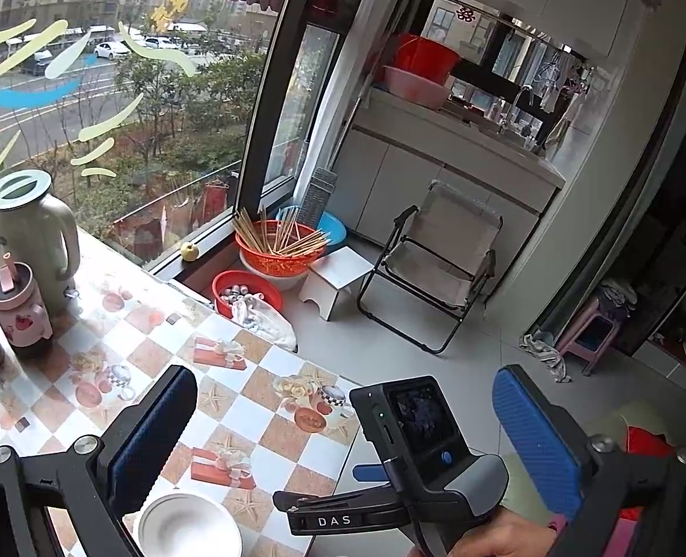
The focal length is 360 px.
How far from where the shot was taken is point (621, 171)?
1.189 metres

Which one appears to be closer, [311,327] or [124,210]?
[124,210]

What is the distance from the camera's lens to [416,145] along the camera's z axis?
5.262 ft

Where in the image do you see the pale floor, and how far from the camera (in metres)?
[468, 353], 1.589 metres

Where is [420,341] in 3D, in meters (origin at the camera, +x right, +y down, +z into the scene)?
(0.347, 0.282, 1.537)

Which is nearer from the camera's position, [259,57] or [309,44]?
[259,57]

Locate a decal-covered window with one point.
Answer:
[65, 48]

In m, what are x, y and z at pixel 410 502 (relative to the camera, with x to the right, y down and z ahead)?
(0.041, 0.136, 0.181)

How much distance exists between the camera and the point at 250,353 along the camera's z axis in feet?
1.917

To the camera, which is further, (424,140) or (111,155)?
(424,140)

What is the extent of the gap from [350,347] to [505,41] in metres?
1.939

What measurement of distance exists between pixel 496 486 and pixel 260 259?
4.138 ft

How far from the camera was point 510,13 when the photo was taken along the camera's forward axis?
4.471 feet

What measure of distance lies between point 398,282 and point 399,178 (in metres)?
0.568

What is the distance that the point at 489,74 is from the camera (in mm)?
1757

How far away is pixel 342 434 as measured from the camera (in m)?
0.517

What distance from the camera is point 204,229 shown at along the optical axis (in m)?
1.369

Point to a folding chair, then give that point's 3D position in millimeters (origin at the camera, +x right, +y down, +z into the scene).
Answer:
(439, 266), at (459, -54, 1633)

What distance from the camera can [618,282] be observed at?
148.0cm

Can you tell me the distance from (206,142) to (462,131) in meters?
1.130
